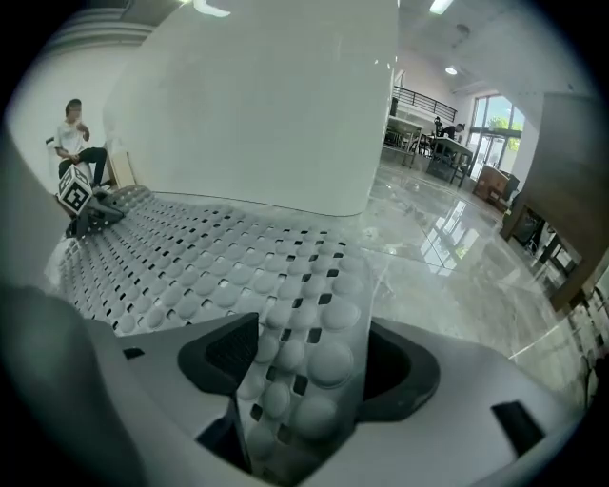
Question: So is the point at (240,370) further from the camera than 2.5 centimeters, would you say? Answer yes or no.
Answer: yes

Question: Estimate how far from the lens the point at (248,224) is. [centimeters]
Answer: 22.0 centimeters

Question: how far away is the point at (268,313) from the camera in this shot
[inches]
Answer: 4.2 inches

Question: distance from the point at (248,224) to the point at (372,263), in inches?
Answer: 7.6 inches

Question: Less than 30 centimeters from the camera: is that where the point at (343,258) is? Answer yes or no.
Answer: yes

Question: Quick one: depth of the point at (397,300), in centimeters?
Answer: 13.4 centimeters

